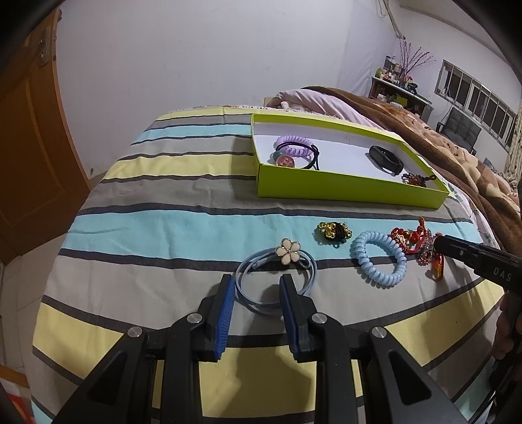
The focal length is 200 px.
Judging by the photo, is the cream flower more to the left or more to the right than the striped cloth seen at column 175, row 215? Answer: Right.
To place the lime-green tray seen at column 276, row 181 at the striped cloth seen at column 175, row 215, which direction across the image would it travel, left or right? Answer: Left.
Which way must the striped cloth seen at column 175, row 215 move to reach the lime-green box seen at column 348, row 139, left or right? Answer: Right.
which direction in depth does the striped cloth seen at column 175, row 215 travel to get to the lime-green box seen at column 348, row 139: farther from the camera or closer to it? Answer: Farther.
The lime-green box seen at column 348, row 139 doesn't move, so does the cream flower have to travel farther from the camera or closer to the camera to get to it? Answer: Farther.
